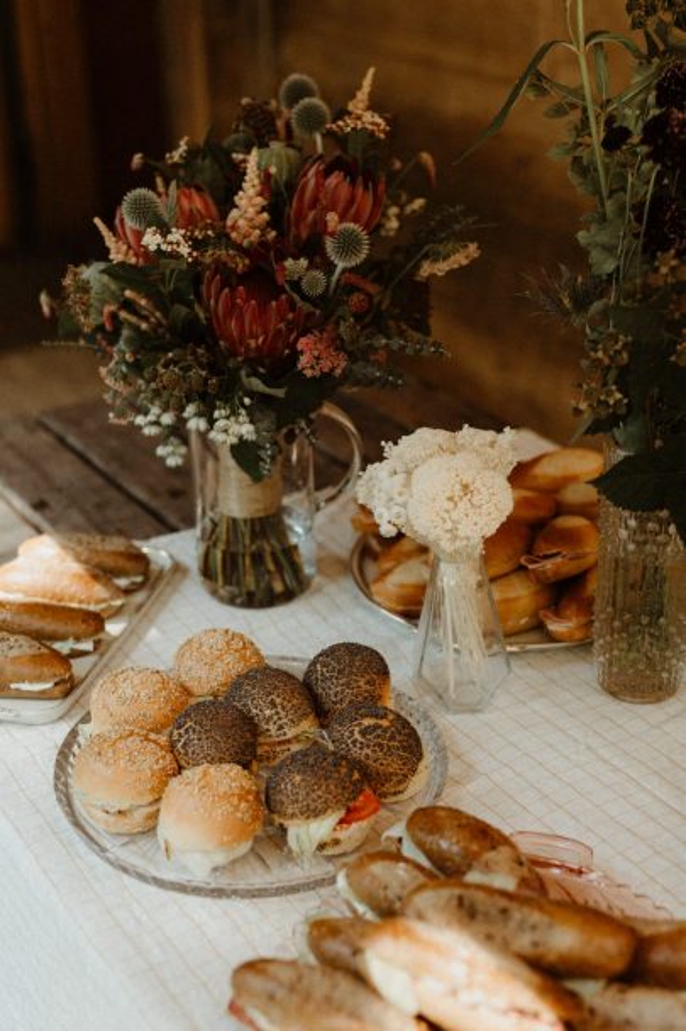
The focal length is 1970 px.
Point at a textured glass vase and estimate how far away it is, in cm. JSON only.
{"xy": [459, 636], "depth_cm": 158.3}
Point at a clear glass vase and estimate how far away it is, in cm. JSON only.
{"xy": [263, 518], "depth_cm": 173.4}
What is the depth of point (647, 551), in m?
1.541
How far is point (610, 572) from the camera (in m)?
1.566
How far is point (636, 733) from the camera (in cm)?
155.6
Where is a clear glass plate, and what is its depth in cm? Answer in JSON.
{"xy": [268, 843], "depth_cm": 139.6}
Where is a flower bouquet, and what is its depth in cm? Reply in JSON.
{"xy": [265, 299], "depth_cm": 159.5}
